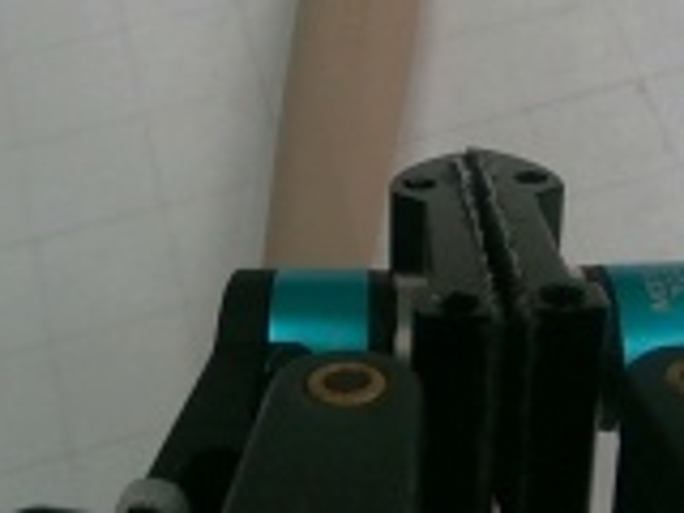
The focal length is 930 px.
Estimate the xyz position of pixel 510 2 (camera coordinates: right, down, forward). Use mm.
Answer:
(34, -51, 184)

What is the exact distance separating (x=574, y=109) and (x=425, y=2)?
0.121ft

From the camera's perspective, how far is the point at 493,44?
0.592 ft

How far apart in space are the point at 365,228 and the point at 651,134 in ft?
0.193

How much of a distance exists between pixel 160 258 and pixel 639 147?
9.1 centimetres

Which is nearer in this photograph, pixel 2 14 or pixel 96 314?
pixel 96 314

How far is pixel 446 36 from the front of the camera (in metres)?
0.181

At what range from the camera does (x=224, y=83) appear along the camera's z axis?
179 millimetres

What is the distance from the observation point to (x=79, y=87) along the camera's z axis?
17.9cm

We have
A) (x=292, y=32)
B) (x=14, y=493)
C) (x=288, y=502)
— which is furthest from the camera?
(x=292, y=32)

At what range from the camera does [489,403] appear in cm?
7.5

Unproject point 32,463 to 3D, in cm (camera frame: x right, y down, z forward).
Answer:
(-5.1, 3.4, 15.7)

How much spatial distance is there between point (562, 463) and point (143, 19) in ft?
0.454

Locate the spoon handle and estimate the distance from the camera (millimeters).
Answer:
(352, 53), 170 millimeters

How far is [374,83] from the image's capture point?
6.65 inches

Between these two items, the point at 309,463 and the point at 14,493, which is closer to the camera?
the point at 309,463

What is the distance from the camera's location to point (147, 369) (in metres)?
0.162

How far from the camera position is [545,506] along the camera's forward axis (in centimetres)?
7.6
